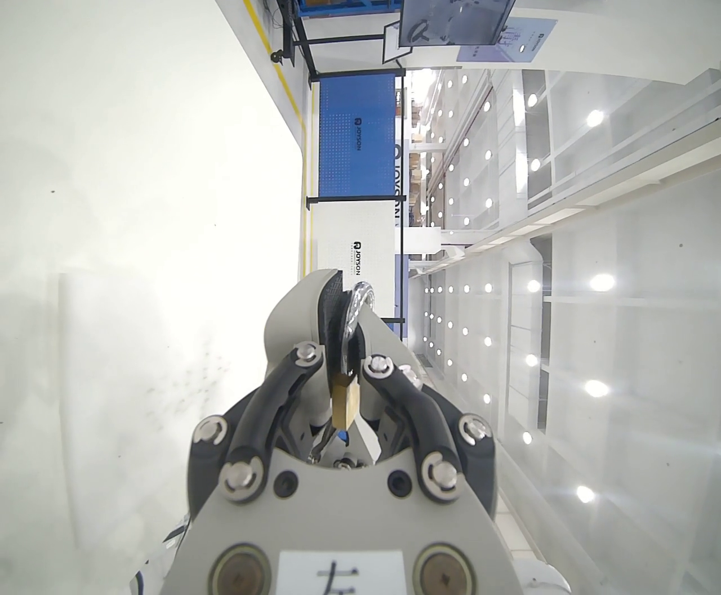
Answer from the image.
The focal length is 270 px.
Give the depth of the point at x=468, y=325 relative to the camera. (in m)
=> 10.022 m
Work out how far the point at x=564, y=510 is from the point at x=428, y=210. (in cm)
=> 987.3 cm
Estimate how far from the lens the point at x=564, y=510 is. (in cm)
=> 622.0 cm
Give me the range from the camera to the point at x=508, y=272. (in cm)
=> 872.6 cm
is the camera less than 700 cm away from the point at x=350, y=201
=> yes
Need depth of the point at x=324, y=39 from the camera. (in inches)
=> 94.3 in
